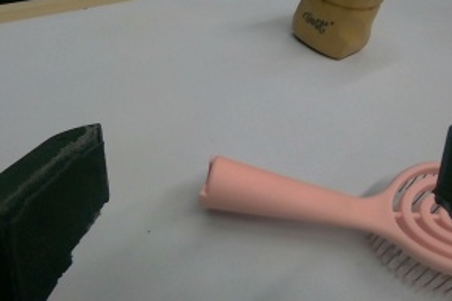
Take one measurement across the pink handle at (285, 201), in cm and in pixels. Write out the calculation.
Physical size ≈ 9.7 cm
Opposite edges: (207, 180), (375, 226)
Size in pixels = √((375 − 207)² + (226 − 180)²) = 174 px
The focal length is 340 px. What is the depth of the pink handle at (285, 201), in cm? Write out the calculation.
Distance = focal length × physical size / size in pixels = 340 × 9.7 / 174 = 19.0 cm
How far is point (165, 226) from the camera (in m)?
0.197
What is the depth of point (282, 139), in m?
0.263
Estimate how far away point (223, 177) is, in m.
0.186
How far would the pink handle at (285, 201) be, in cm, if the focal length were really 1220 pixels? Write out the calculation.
Distance = focal length × physical size / size in pixels = 1220 × 9.7 / 174 = 68.0 cm
